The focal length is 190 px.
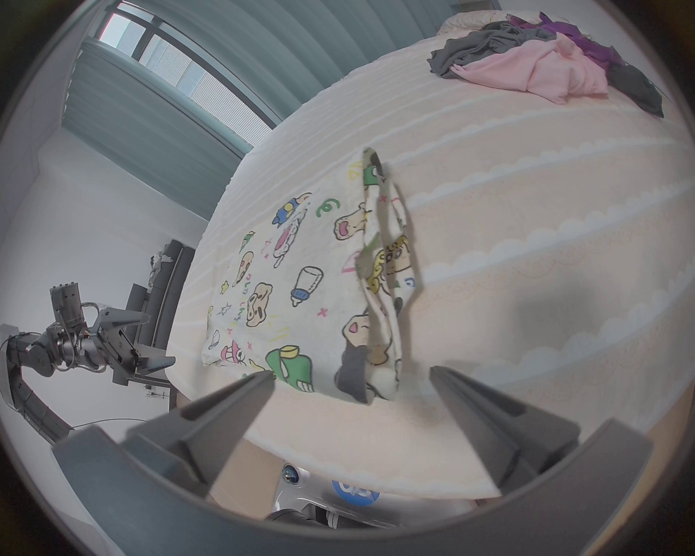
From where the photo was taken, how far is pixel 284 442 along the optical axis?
14.1cm

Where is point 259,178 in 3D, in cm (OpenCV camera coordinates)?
(-28.2, -32.2, 52.8)

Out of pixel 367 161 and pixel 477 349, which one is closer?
pixel 477 349

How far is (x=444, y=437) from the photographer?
0.084 m

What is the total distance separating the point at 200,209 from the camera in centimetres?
190.1

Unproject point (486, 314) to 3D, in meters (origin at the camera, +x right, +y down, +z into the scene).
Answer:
(0.088, 0.022, 0.100)

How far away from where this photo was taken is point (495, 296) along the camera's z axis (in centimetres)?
10.0

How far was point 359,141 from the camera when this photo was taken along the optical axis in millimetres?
266

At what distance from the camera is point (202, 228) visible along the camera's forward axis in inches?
78.35

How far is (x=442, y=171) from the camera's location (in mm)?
159

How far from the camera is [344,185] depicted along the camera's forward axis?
16.0cm

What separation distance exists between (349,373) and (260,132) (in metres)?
1.970

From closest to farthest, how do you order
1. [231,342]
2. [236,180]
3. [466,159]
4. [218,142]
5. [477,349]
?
[477,349] → [466,159] → [231,342] → [236,180] → [218,142]

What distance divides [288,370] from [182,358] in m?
0.498

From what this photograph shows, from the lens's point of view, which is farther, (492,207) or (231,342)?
(231,342)

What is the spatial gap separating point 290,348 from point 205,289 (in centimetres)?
44.9

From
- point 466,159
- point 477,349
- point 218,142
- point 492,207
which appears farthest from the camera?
point 218,142

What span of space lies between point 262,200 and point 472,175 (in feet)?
1.396

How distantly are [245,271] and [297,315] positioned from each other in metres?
0.128

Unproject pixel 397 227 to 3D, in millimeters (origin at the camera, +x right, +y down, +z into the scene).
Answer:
(41, -41, 143)

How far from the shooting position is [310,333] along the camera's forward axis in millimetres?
126

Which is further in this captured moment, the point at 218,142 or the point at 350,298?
the point at 218,142

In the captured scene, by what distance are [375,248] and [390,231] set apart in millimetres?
22
